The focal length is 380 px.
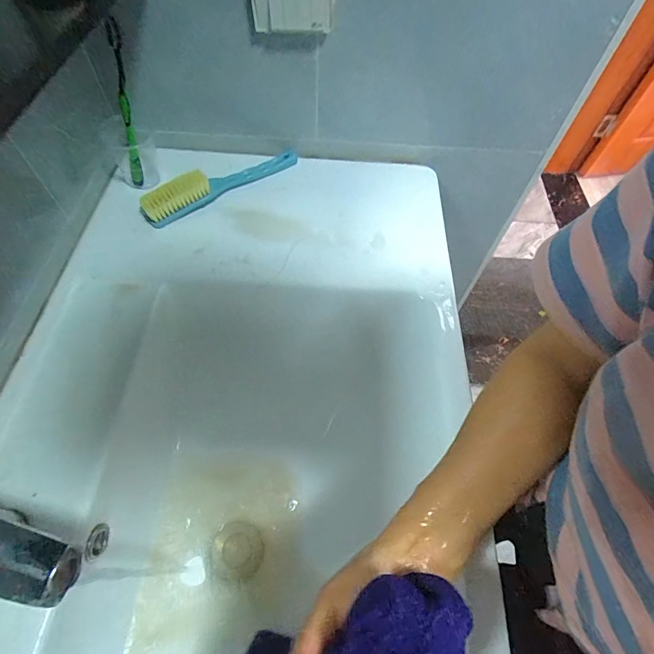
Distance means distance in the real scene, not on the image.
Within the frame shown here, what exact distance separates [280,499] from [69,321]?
1.057ft

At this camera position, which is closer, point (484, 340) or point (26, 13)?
point (26, 13)

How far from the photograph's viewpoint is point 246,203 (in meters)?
0.531

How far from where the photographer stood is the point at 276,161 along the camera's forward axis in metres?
0.557

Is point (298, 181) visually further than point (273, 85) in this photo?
Yes

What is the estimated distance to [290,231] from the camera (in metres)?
0.514

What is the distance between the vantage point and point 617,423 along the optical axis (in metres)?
0.188

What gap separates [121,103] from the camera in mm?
485

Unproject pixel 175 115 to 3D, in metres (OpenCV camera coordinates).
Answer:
(-0.212, -0.296, 0.534)

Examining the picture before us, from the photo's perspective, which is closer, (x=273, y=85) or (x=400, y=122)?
(x=273, y=85)

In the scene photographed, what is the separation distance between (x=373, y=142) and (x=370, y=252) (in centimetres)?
18.8

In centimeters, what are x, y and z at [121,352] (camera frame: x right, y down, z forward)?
(-23.8, 2.9, 44.2)

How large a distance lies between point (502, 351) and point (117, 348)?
125.9cm

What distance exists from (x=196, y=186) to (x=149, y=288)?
0.151m

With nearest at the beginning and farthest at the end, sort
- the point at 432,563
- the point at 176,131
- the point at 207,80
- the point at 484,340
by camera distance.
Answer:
the point at 432,563 → the point at 207,80 → the point at 176,131 → the point at 484,340

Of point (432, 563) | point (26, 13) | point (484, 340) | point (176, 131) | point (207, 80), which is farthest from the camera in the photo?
point (484, 340)

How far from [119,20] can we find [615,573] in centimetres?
60.5

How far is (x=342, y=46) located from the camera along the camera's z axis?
1.514ft

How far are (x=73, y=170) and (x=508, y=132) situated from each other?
0.588 m

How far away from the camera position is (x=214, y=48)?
0.450 meters

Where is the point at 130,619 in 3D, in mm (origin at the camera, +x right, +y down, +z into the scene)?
(-207, 308, 403)

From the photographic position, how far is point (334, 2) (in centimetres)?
42.2

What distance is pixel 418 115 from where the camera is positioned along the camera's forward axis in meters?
0.546
